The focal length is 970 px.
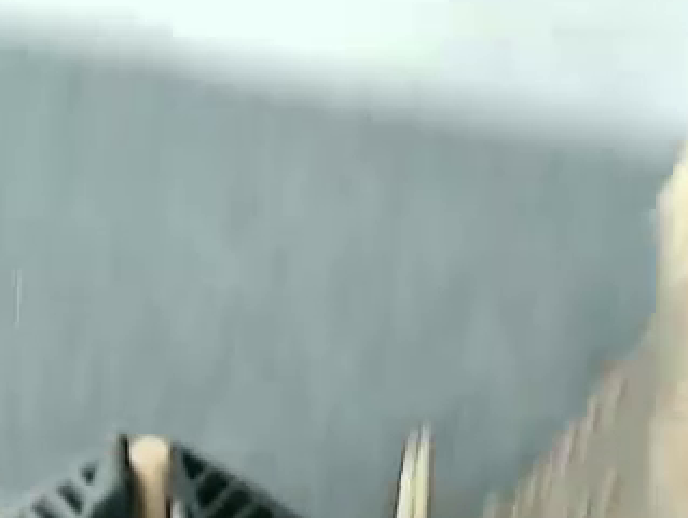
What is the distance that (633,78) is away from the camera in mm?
503

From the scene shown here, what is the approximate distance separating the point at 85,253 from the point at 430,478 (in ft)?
0.570

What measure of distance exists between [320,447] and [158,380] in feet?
0.232

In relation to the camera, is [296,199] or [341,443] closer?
[341,443]

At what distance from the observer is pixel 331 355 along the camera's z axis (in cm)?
40.9

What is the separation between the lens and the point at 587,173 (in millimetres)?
487

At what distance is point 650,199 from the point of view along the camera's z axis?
48.4 centimetres

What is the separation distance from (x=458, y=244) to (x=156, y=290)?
0.457 ft

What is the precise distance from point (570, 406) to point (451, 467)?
0.060 metres

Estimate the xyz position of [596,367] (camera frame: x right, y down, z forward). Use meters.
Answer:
(0.107, 0.047, 0.428)

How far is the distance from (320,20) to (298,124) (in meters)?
0.056

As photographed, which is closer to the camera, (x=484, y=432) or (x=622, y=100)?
(x=484, y=432)

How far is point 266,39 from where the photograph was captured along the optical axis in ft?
1.648

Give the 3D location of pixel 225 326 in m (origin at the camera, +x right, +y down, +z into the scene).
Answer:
(-0.050, 0.029, 0.408)

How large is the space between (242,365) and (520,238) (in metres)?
0.146

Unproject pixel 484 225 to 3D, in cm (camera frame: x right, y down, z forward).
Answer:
(6.4, -1.5, 46.1)

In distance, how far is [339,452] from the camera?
38.6 centimetres

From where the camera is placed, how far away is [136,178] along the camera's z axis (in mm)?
442

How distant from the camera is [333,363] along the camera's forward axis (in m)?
0.407

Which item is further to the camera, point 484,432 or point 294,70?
point 294,70

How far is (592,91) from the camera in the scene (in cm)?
51.1
